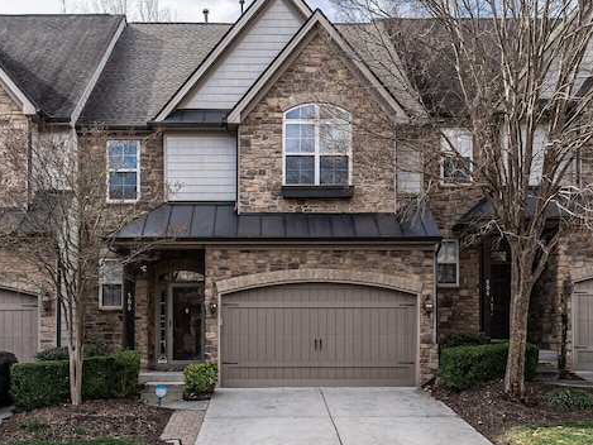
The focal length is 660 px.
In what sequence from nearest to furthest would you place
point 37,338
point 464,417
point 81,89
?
point 464,417, point 37,338, point 81,89

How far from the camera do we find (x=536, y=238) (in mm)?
11684

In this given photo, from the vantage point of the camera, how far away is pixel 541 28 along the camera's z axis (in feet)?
37.2

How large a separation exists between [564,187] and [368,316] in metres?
4.85

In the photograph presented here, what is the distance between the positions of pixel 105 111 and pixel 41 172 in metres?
4.86

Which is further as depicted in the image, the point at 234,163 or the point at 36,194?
the point at 234,163

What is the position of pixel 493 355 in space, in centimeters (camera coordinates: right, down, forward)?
(378, 256, 1312)

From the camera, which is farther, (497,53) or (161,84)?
(161,84)

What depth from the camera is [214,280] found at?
1421 centimetres

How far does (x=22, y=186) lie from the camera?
501 inches

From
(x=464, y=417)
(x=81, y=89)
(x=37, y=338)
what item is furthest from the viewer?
(x=81, y=89)

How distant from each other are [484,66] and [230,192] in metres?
6.51

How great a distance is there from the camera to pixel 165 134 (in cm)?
1559

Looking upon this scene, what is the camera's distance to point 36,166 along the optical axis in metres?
12.8

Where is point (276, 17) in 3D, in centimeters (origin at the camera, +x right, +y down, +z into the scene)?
(-50, -508, 1617)

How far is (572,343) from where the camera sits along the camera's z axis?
14852 mm

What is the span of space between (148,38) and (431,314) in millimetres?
12013

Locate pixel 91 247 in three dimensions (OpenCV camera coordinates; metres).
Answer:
(-3.60, 0.43, 11.48)

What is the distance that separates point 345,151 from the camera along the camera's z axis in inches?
576

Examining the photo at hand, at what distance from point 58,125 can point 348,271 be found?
766 centimetres

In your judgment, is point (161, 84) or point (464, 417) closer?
point (464, 417)

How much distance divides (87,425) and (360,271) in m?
6.39

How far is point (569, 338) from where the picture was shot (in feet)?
48.7
